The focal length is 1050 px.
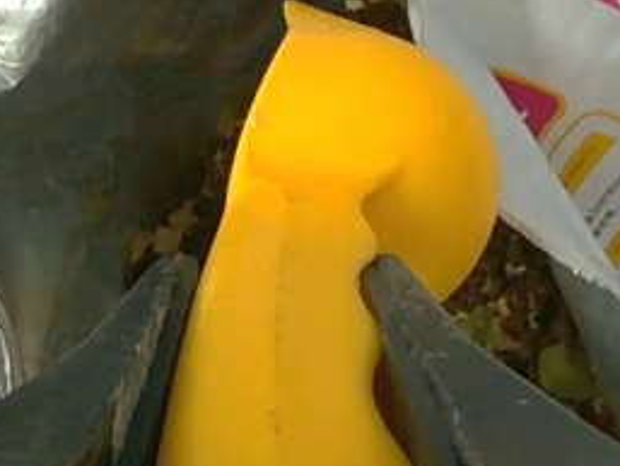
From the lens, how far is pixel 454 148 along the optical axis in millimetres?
178

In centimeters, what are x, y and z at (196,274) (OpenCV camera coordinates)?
(-1.5, 0.5, 13.6)

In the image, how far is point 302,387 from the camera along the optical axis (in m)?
0.103

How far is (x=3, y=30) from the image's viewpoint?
269 millimetres

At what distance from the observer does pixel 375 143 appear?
0.563ft

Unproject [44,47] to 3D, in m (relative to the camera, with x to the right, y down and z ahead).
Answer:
(-0.071, -0.050, 0.274)

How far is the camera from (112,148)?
0.297 m

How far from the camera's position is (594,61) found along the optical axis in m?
0.275

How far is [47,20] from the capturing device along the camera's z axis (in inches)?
10.66

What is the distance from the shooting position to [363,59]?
180 millimetres

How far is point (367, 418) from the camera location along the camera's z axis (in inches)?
3.97

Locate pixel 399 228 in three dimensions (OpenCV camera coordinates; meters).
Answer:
(0.015, -0.001, 0.173)
